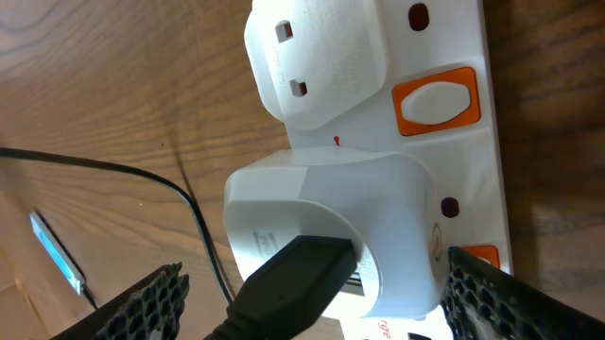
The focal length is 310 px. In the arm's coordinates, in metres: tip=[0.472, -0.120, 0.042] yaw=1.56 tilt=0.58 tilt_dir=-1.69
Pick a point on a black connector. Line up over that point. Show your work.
Black connector: pixel (288, 292)
Spot straight below the gripper: (367, 208)
Error right in the image ≈ 0.016 m, ignoring height (the point only appears left of the landing spot because of the viewpoint)
Error up in the image ≈ 0.023 m, ignoring height (the point only appears below the landing spot because of the viewpoint)
Image right, in the arm's axes = (cos(yaw), sin(yaw)) = (cos(1.56), sin(1.56)) = (0.011, 1.000)
Image up, in the arm's axes = (-sin(yaw), cos(yaw)) = (-1.000, 0.011)
Move = error right · image right + error up · image up = 0.016 · (0.011, 1.000) + 0.023 · (-1.000, 0.011) = (-0.023, 0.016) m
Target = tip + move = (0.472, -0.120) + (-0.023, 0.016) = (0.449, -0.104) m
Distance to move = √((-0.023)² + 0.016²) = 0.028 m
Lined up before moving (within 0.02 m)? 0.028 ≥ 0.02, so no
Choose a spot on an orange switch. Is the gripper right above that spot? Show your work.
Orange switch: pixel (429, 94)
Spot straight below the gripper: (367, 208)
Error right in the image ≈ 0.024 m
Error up in the image ≈ 0.055 m
Image right, in the arm's axes = (cos(yaw), sin(yaw)) = (cos(1.56), sin(1.56)) = (0.011, 1.000)
Image up, in the arm's axes = (-sin(yaw), cos(yaw)) = (-1.000, 0.011)
Move = error right · image right + error up · image up = 0.024 · (0.011, 1.000) + 0.055 · (-1.000, 0.011) = (-0.055, 0.025) m
Target = tip + move = (0.472, -0.120) + (-0.055, 0.025) = (0.417, -0.095) m
Distance to move = √((-0.055)² + 0.025²) = 0.060 m
Lined up (within 0.02 m)? 0.060 ≥ 0.02, so no
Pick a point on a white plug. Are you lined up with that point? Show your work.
White plug: pixel (316, 45)
Spot straight below the gripper: (367, 208)
Error right in the image ≈ -0.010 m
Error up in the image ≈ 0.068 m
Image right, in the arm's axes = (cos(yaw), sin(yaw)) = (cos(1.56), sin(1.56)) = (0.011, 1.000)
Image up, in the arm's axes = (-sin(yaw), cos(yaw)) = (-1.000, 0.011)
Move = error right · image right + error up · image up = -0.010 · (0.011, 1.000) + 0.068 · (-1.000, 0.011) = (-0.068, -0.009) m
Target = tip + move = (0.472, -0.120) + (-0.068, -0.009) = (0.404, -0.129) m
Distance to move = √((-0.068)² + (-0.009)²) = 0.069 m
Lined up (within 0.02 m)? 0.069 ≥ 0.02, so no
